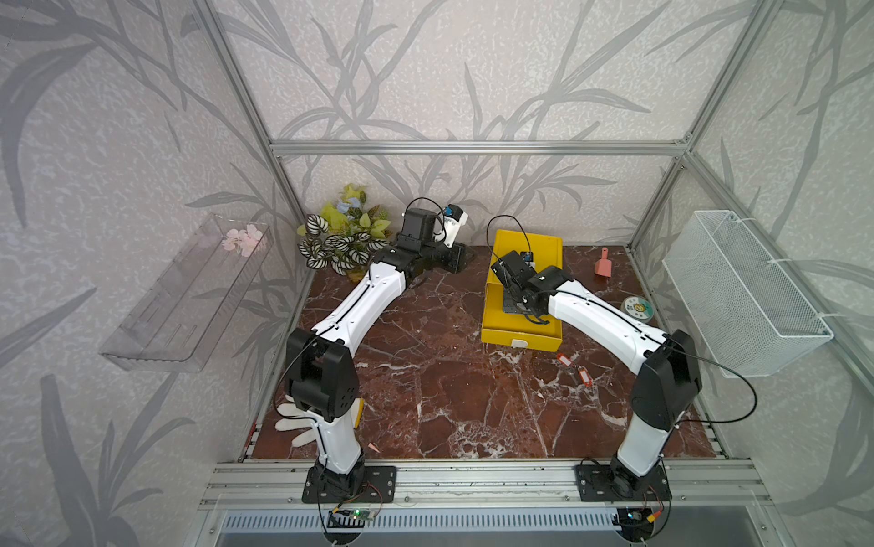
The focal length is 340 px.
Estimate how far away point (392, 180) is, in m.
1.069
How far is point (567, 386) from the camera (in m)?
0.901
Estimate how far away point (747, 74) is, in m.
0.786
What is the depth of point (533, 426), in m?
0.834
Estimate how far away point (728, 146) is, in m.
0.848
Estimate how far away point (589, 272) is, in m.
1.156
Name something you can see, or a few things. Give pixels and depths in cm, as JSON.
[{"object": "white wire basket", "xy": [774, 327], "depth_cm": 58.9}, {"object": "pink plastic scoop", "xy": [603, 266], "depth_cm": 115.6}, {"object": "pink artificial flower", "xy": [246, 241], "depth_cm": 78.2}, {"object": "aluminium frame crossbar", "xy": [279, 149], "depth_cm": 95.2}]
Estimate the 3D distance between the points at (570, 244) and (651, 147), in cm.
41.0
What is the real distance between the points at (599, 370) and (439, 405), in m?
0.453
